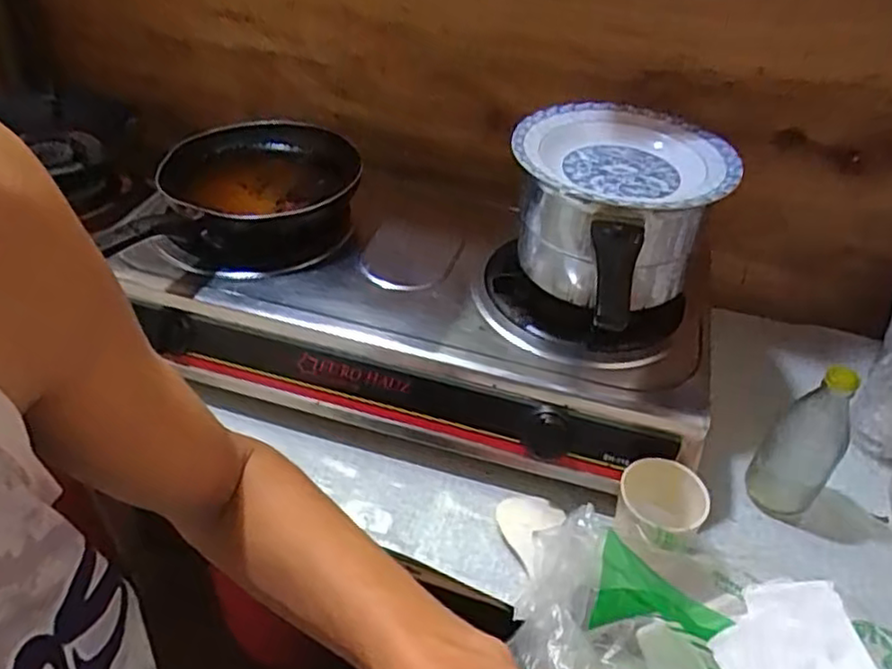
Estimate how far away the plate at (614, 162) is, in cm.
69.6
